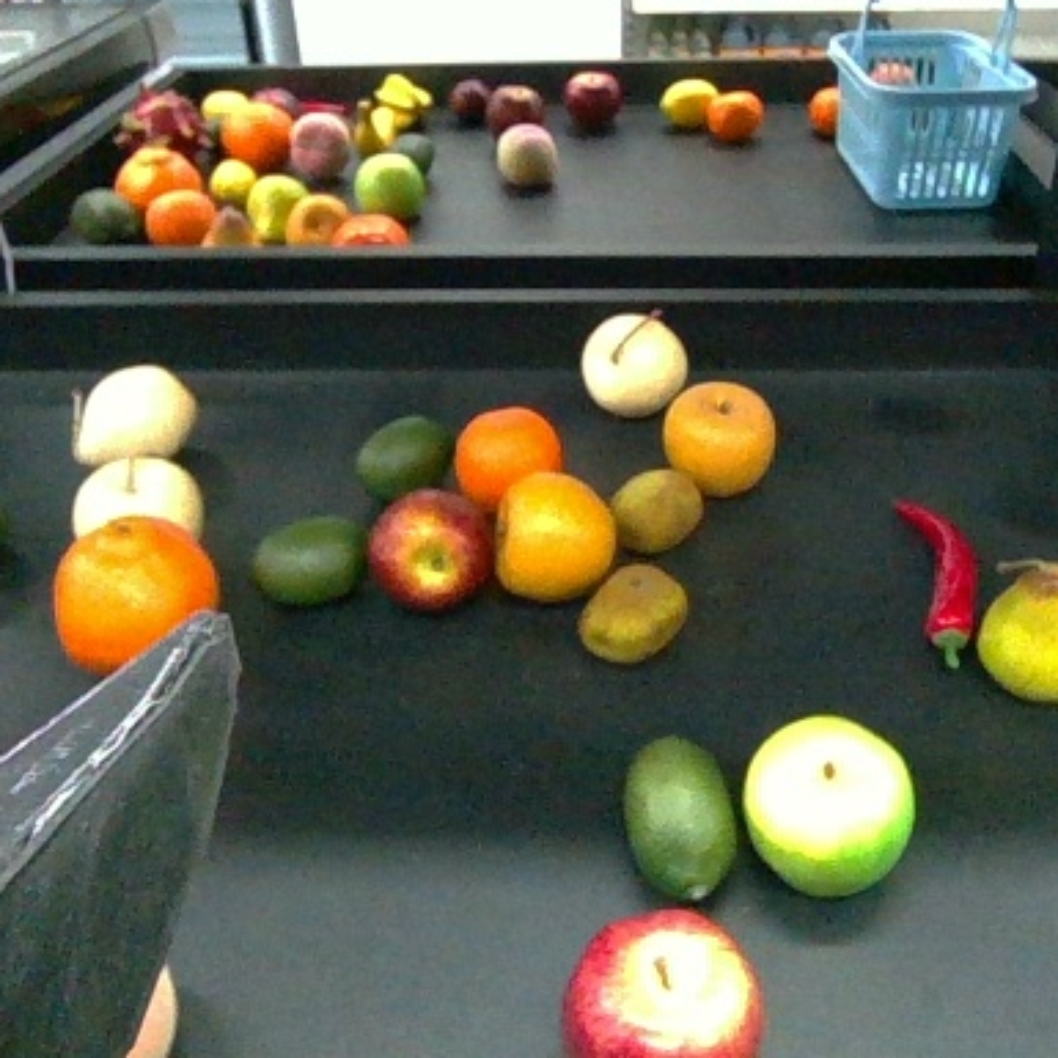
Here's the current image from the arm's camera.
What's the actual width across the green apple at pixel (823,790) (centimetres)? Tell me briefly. Maybe 8.3cm.
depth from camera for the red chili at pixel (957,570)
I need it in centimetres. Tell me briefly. Its depth is about 73.5cm.
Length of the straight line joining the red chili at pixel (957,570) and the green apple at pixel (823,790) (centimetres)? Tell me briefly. 25.3cm
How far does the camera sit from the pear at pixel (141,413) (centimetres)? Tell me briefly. Approximately 84.1cm.
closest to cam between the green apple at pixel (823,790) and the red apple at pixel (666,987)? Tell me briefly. The red apple is closest.
